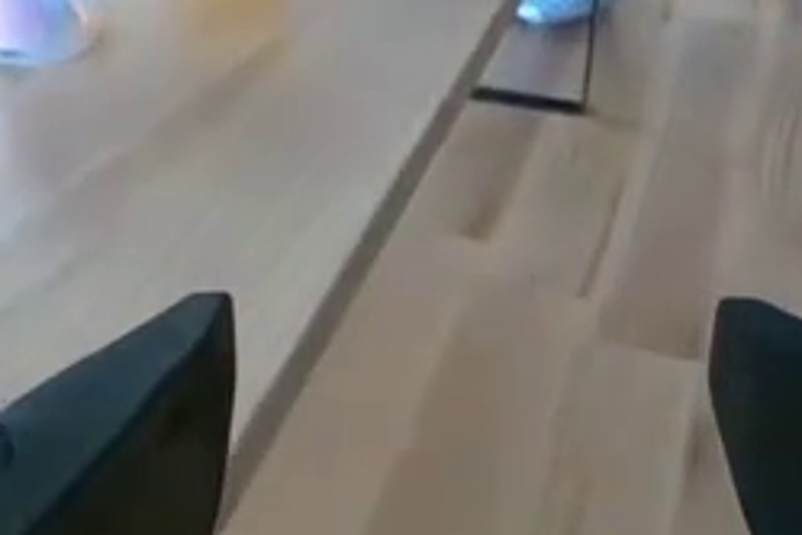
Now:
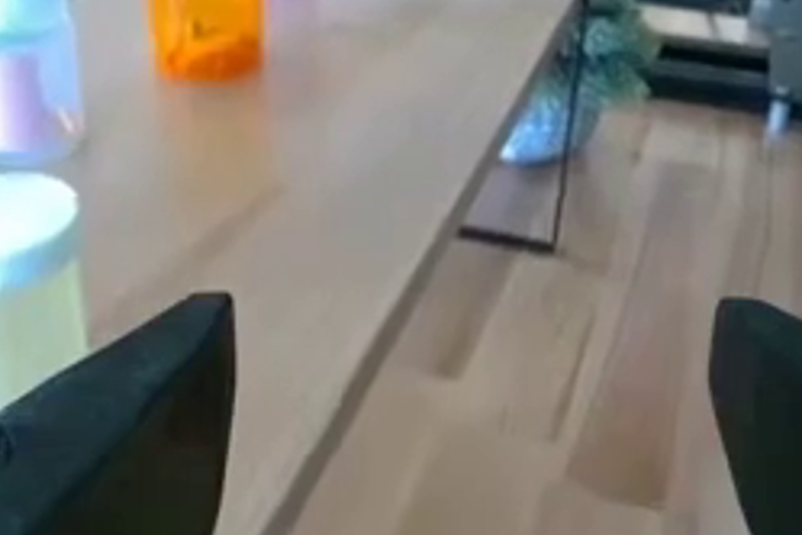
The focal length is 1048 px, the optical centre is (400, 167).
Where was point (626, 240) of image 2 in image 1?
[657, 98]
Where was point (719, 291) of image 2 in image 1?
[754, 146]
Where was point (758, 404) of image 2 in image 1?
on the gripper
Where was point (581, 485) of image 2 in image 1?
[615, 338]
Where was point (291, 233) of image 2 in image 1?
[308, 76]
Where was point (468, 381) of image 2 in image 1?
[497, 241]
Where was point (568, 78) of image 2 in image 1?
out of view
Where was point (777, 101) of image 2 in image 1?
out of view
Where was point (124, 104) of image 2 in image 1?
out of view
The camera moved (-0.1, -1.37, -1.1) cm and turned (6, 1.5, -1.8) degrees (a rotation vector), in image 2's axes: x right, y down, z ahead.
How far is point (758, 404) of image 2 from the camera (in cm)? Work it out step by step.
Match in image 1: it moves with the camera, so can't triangulate
Estimated depth ≈ 9.6 cm
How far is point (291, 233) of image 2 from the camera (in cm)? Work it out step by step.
Match in image 1: (308, 76)
Lens distortion: small
Corrected for the turn = (308, 76) rotated by (-6, -1.5, 1.8) degrees = (282, 183)
Shift in y = 183 − 233 = -50 px
Pixels from centre = 183 − 167 = 16 px
Depth = (focal length × move down − pixels from centre × move ahead) / shift = (1048 × (-1.37) − 16 × (-1.1)) / (-50) = (-1435.76 − (-17.6)) / (-50) = -1418.16 / (-50) = 28.4 cm
